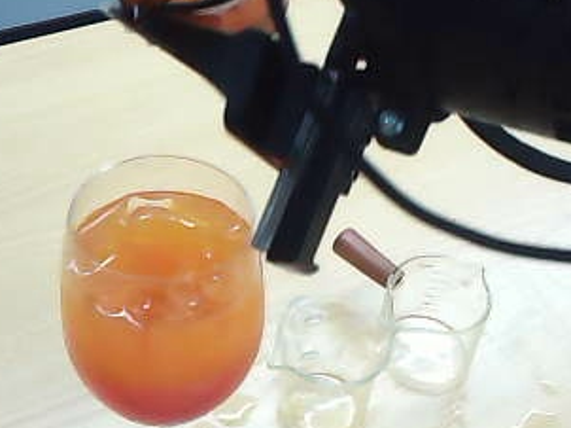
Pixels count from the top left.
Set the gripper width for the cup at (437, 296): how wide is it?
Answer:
Around 2.3 in.
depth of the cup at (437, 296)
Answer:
Around 21.9 in.
